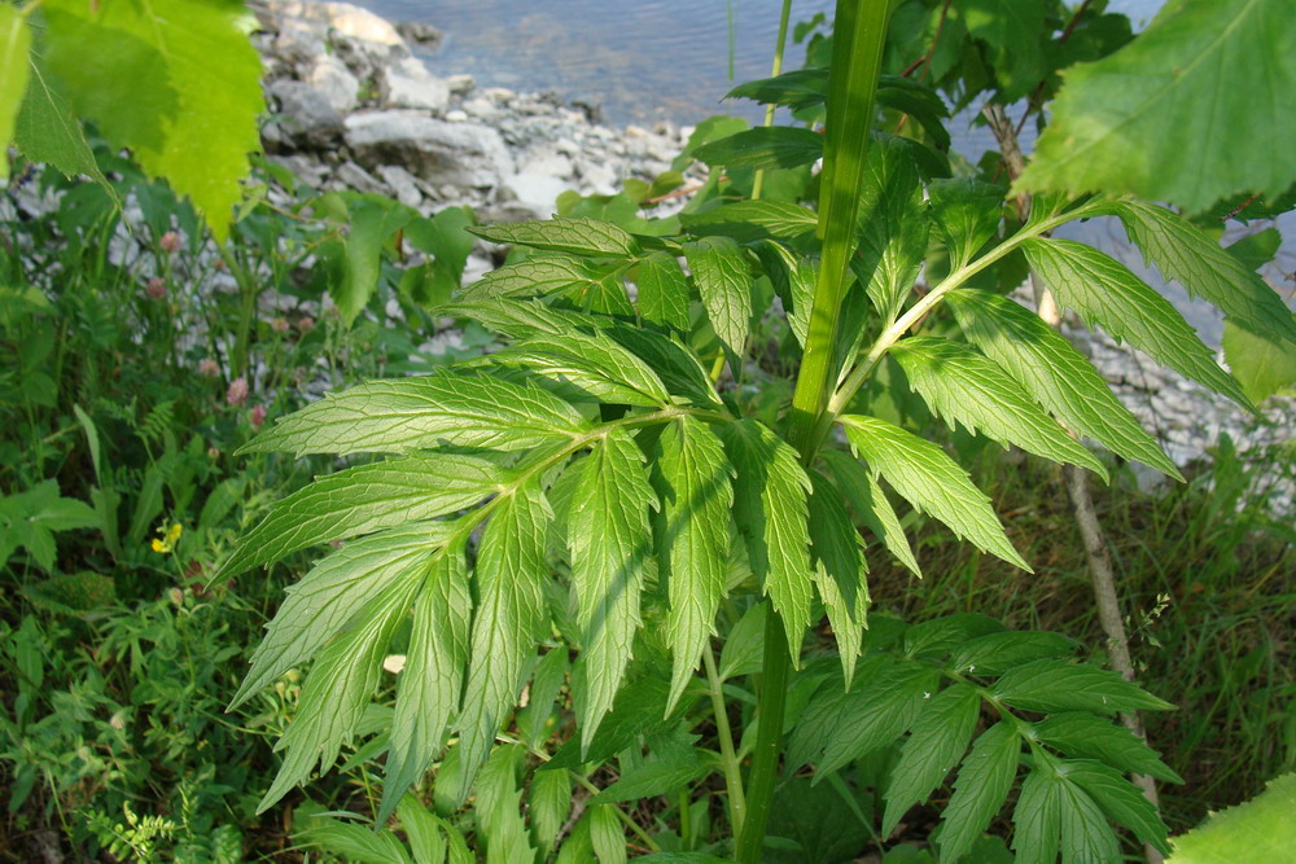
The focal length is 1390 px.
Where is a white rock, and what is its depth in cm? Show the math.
Position in the image: (430, 148)
Opposite edges: (346, 130), (512, 165)
Span in pixels = sqrt((512 - 346)^2 + (165 - 130)^2) = 170 px
Real span: about 40.0 cm
Depth = focal length * real span / span in pixels = 1390 * 40.0 / 170 = 327.1 cm
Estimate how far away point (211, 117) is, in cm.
53.9
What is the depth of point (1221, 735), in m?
1.49
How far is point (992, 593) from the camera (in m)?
1.64
